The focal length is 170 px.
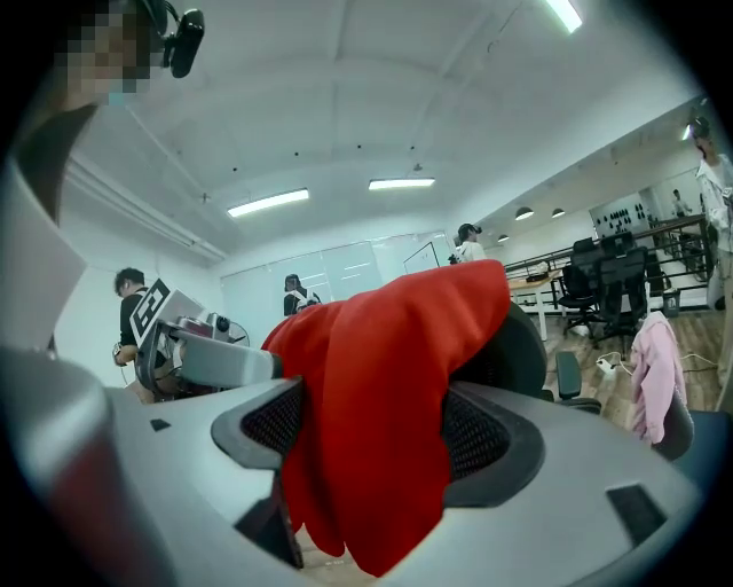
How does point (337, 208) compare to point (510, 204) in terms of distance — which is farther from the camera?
point (337, 208)

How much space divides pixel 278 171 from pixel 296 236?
139.7cm

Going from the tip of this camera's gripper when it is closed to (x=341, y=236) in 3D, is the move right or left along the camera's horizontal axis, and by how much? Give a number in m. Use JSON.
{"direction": "left", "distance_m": 0.611}

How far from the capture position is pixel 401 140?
2.63 m

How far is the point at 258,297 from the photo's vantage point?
3280mm

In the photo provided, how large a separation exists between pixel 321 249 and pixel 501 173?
13.373 feet

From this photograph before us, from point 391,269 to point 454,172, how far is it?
3057 millimetres

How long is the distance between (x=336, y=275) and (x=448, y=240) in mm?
3176

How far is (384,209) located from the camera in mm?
4084

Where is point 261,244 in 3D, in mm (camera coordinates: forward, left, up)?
(3380, 2368, 1085)

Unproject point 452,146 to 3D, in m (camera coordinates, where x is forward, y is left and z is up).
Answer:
(2.859, -1.825, 3.218)

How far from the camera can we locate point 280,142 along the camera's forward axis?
2.08 meters

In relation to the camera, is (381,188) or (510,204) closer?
(510,204)

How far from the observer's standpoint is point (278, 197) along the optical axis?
7.272ft

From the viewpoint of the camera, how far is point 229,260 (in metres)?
3.18

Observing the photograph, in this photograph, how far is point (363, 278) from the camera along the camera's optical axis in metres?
3.82

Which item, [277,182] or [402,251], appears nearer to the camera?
[277,182]

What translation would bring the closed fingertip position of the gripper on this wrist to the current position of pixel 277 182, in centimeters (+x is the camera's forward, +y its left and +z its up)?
(271.2, 178.6, 223.4)

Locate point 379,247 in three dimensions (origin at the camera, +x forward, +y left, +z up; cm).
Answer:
(395.3, -24.8, 109.7)

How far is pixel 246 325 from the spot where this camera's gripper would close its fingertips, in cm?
403.0

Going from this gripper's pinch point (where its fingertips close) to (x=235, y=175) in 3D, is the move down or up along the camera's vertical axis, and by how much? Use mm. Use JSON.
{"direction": "up", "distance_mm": 2196}

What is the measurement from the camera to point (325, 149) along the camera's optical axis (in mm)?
2491

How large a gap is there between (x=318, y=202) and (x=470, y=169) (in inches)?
141.44

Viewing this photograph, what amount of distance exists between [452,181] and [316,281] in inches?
166.38

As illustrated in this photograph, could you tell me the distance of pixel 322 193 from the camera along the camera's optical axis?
3.45 meters
